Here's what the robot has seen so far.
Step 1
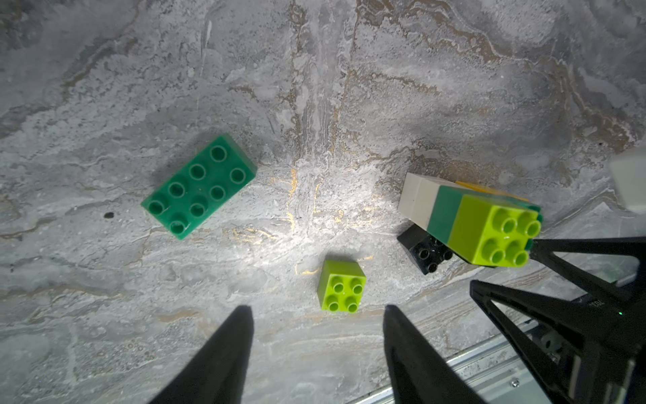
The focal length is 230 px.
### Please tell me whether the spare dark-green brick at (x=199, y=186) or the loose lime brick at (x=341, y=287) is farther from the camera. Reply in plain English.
The loose lime brick is further away.

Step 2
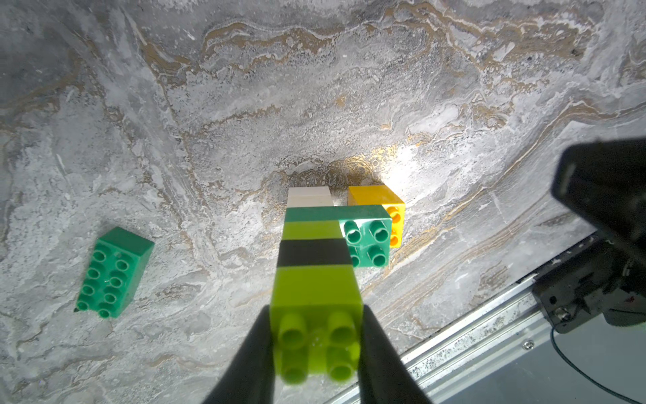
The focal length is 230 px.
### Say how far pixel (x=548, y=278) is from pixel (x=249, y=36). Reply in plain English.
That's roughly 32.0 cm.

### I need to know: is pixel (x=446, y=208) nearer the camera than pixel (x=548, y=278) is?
yep

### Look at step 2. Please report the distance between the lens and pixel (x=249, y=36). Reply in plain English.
13.7 cm or so.

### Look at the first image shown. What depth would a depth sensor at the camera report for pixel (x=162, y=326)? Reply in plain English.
The camera is 17.9 cm from pixel (x=162, y=326).

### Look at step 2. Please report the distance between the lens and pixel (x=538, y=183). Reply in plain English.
Approximately 18.3 cm.

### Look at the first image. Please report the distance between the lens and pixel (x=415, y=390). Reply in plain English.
Looks like 7.8 cm.

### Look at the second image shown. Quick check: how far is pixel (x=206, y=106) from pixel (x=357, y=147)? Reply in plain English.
It's about 10.6 cm.

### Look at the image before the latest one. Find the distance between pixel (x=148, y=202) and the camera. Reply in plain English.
Around 13.5 cm.

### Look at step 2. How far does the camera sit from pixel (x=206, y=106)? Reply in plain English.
I'd say 14.9 cm.

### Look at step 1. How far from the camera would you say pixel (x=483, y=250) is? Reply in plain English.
It's roughly 12.1 cm from the lens.

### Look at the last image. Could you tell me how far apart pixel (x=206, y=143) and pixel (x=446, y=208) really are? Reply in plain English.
About 19.1 cm apart.

